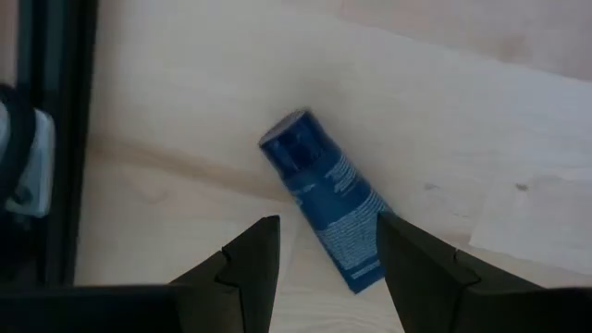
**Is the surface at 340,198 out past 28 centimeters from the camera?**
no

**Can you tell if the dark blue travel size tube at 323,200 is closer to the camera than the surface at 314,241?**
yes

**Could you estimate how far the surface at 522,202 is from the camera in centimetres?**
15.4 centimeters

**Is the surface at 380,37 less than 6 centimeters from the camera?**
no

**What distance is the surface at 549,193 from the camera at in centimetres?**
15.3 centimeters

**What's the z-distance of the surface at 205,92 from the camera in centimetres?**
14.8 centimeters

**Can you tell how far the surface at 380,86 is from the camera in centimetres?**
14.4 centimeters

